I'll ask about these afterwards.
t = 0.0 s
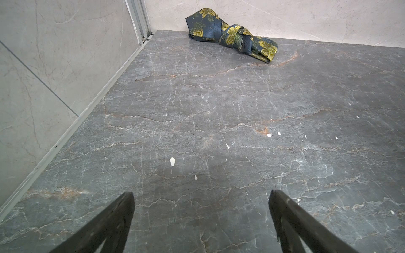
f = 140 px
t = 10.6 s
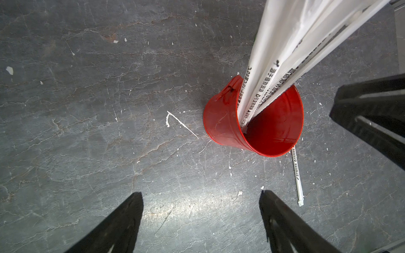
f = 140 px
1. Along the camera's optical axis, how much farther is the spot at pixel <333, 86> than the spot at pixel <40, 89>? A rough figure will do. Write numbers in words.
one hundred seventy-eight millimetres
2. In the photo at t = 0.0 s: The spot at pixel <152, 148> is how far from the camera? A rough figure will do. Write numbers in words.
one hundred eighty-three millimetres
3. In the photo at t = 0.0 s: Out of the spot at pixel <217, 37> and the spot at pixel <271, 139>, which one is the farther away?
the spot at pixel <217, 37>
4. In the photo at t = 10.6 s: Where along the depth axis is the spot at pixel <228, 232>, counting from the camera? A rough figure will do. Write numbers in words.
two hundred fifty-eight millimetres
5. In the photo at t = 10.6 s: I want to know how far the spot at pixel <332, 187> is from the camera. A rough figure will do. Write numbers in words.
three hundred forty-five millimetres
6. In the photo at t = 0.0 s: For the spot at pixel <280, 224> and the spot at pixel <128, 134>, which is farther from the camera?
the spot at pixel <128, 134>
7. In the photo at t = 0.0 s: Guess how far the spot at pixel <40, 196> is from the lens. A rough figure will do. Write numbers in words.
one hundred fifty-four millimetres
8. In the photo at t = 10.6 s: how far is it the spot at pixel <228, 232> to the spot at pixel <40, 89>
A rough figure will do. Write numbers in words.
three hundred fifty-five millimetres
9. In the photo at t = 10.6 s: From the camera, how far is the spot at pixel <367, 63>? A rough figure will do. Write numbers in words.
four hundred nineteen millimetres
